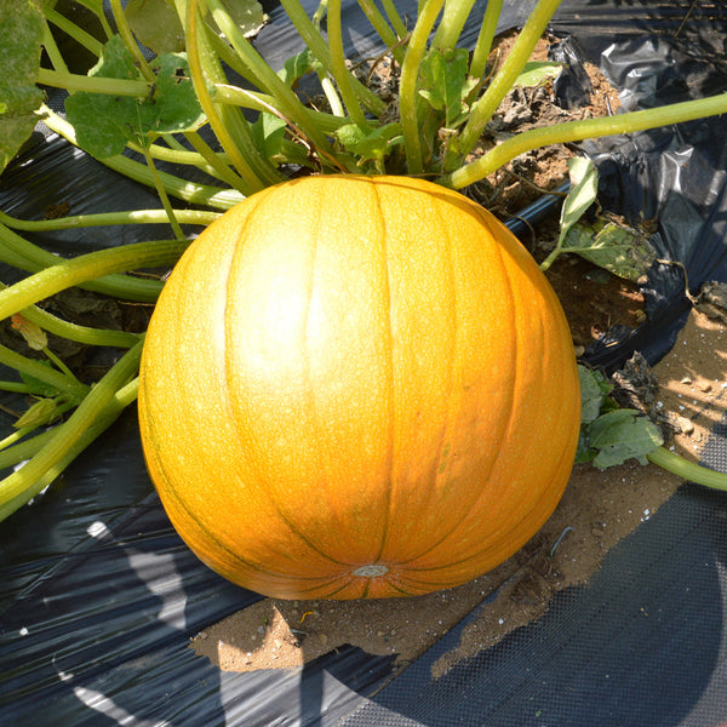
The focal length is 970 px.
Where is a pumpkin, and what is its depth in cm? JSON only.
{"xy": [356, 390], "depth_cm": 71.7}
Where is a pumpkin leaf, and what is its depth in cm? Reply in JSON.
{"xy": [132, 112], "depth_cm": 81.9}
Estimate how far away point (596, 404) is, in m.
0.962
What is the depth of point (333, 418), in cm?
71.8
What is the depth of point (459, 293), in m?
0.743
